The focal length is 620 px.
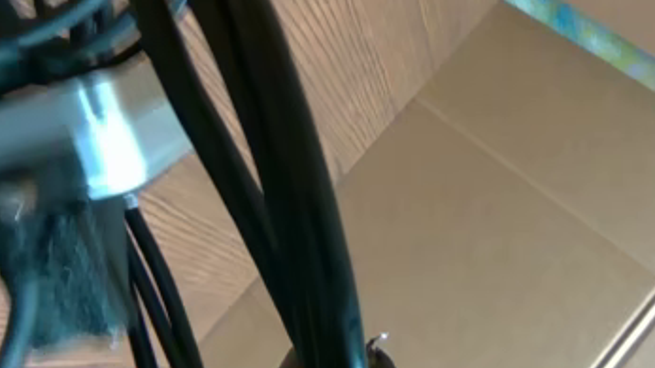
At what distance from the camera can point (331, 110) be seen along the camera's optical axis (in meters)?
0.76

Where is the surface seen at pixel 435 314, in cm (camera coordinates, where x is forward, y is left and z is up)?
(85.0, -15.0, -18.0)

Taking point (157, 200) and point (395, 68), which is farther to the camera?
point (395, 68)

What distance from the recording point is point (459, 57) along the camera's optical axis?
939 millimetres

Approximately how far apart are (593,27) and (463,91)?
204 millimetres

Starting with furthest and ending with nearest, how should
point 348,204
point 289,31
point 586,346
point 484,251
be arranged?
point 348,204 → point 484,251 → point 586,346 → point 289,31

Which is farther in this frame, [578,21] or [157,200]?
[578,21]

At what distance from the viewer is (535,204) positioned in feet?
2.80

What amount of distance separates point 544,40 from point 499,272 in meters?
0.36

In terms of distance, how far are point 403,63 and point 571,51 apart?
26.8 cm

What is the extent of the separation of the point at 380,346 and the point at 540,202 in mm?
301

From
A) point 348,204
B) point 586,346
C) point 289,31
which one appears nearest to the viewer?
point 289,31

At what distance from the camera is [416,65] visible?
874 mm

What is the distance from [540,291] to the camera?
82.1 cm

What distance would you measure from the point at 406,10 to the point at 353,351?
721mm

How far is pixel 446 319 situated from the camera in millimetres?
844

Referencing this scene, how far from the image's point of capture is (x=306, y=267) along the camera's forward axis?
0.234 ft

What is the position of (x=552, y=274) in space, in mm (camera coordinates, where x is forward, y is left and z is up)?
(823, -305, -122)

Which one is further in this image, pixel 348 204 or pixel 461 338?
pixel 348 204

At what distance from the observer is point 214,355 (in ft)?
3.02

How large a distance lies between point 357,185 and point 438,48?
0.778 feet

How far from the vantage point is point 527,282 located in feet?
2.72

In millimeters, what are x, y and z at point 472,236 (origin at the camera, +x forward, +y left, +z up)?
(863, -206, -74)
